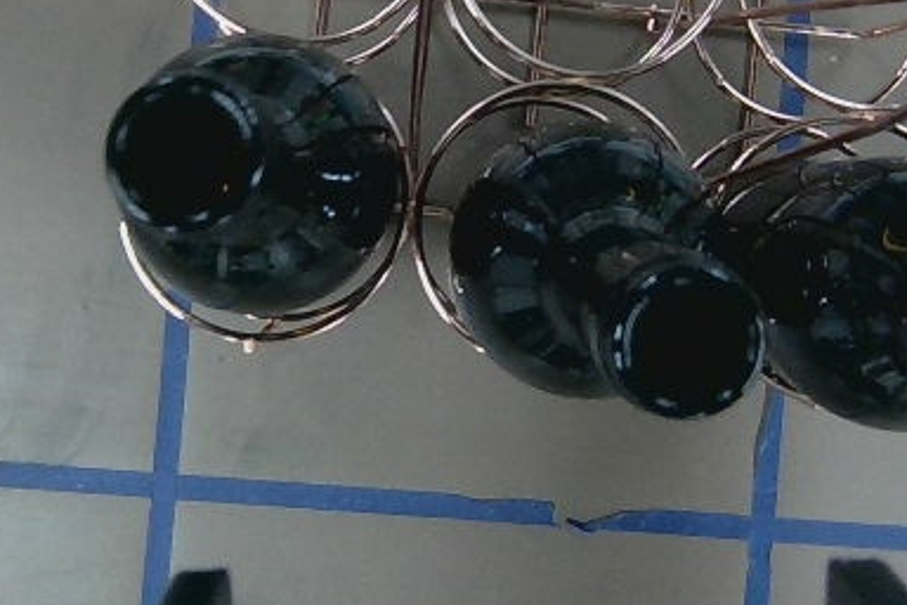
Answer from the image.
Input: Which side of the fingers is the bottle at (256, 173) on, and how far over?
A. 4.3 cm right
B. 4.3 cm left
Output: B.
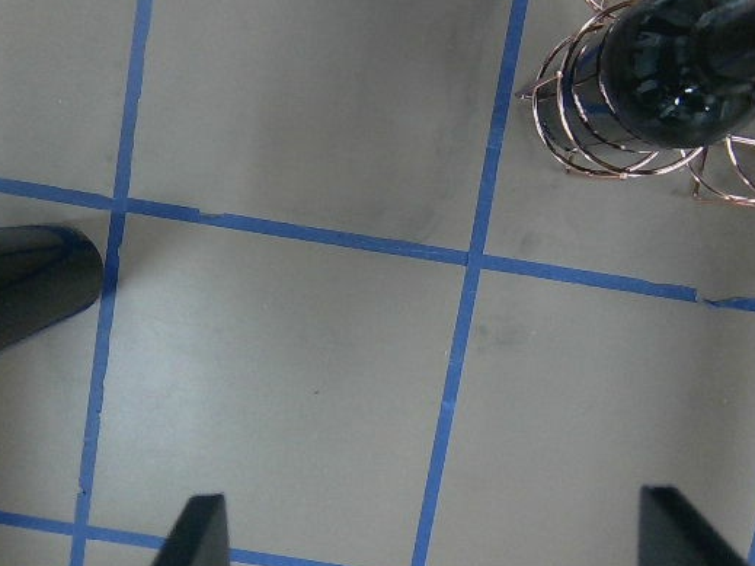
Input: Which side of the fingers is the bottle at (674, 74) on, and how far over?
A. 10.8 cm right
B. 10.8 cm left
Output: A.
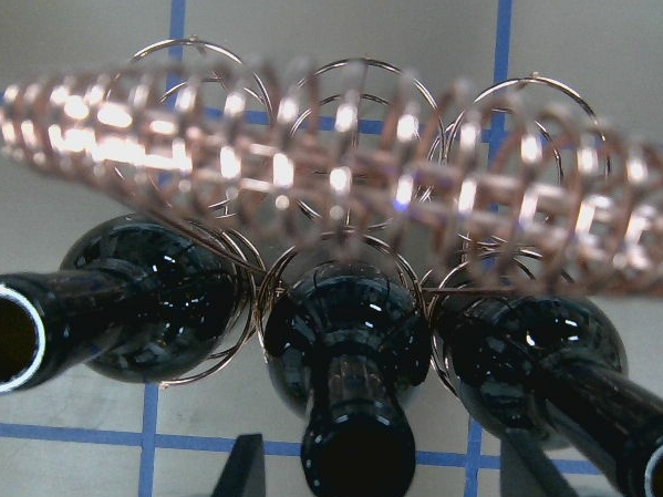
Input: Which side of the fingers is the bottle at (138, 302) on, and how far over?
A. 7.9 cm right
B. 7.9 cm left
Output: B.
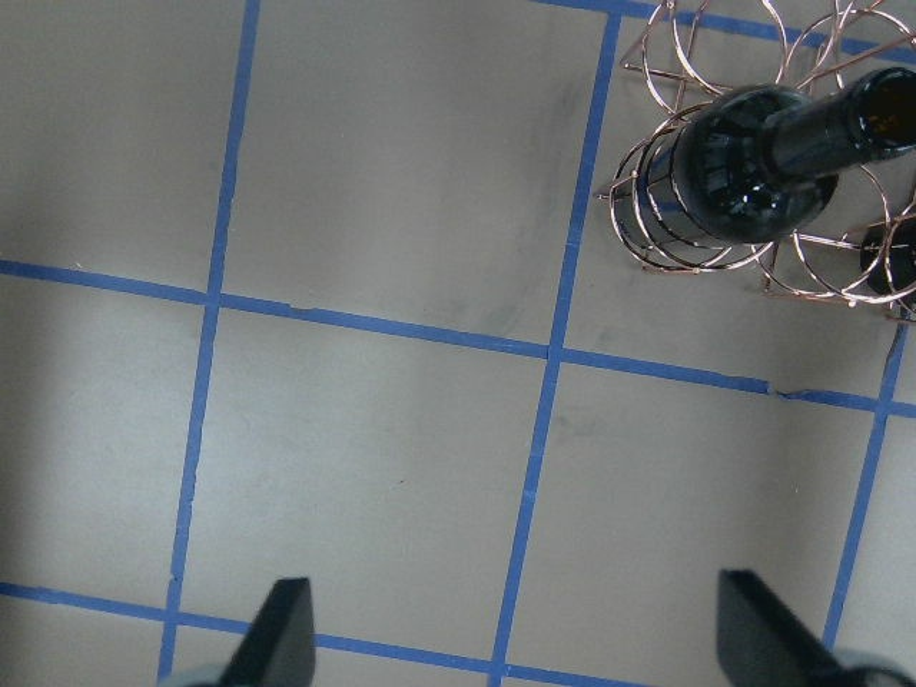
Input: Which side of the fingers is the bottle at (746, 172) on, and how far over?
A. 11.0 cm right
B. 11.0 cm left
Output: A.
